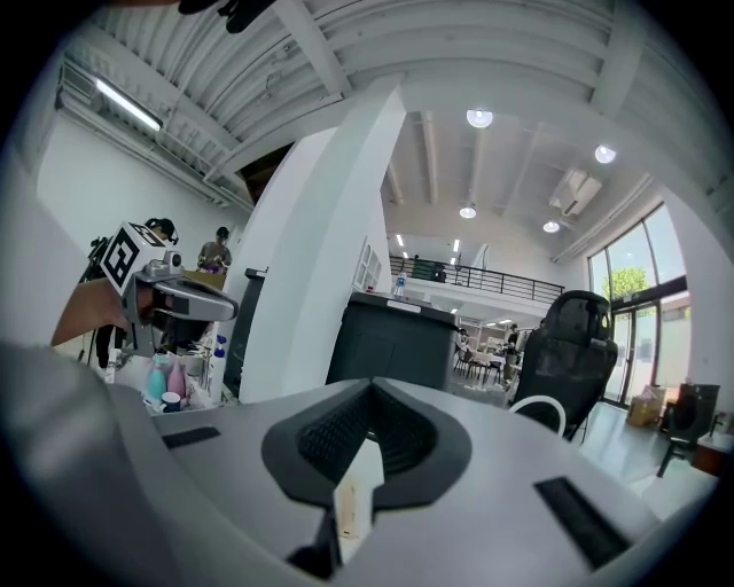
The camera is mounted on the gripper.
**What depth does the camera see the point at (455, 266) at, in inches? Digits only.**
244.2

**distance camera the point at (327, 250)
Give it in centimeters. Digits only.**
52.0

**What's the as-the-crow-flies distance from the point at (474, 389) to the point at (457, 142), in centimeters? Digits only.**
671.9

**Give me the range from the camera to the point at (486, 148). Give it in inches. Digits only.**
130.0

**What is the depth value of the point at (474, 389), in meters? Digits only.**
3.625

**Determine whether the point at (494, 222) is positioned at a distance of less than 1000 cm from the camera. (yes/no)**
Yes

